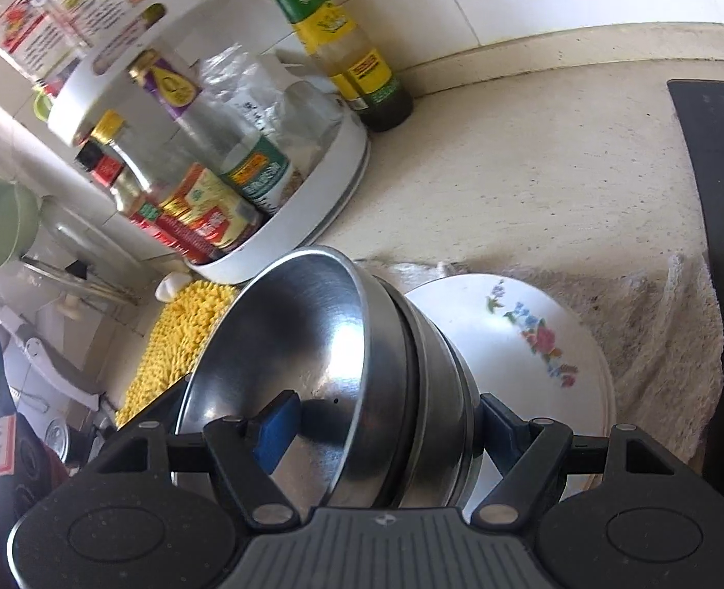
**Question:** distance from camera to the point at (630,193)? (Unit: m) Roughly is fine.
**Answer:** The depth of the point at (630,193) is 0.23 m.

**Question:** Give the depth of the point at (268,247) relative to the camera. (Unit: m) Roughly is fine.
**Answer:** As far as I can tell, the point at (268,247) is 0.40 m from the camera.

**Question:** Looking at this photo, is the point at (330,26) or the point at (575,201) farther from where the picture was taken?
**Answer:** Looking at the point at (330,26) and the point at (575,201), the one further back is the point at (330,26).

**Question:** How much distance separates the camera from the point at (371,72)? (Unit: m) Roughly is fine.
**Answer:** The point at (371,72) appears at a camera distance of 0.40 m.

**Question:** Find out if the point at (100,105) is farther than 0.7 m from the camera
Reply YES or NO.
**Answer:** NO

